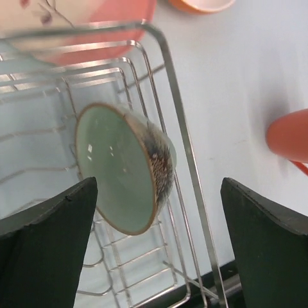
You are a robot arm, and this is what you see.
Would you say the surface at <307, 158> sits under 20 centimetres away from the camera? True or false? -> False.
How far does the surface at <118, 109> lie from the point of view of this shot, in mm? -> Around 198 millimetres.
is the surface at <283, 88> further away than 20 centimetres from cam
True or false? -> True.
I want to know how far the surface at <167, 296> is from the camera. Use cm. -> It's about 34.6 centimetres away.
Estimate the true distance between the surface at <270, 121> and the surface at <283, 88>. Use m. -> About 0.062 metres.
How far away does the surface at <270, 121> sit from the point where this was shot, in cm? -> I'd say 40.0 centimetres.
